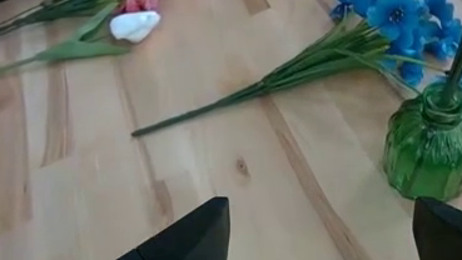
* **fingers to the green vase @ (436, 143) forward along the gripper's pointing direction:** 5.4 inches
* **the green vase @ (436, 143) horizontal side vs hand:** right
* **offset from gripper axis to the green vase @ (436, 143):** 3.0 inches right; 1.1 inches down
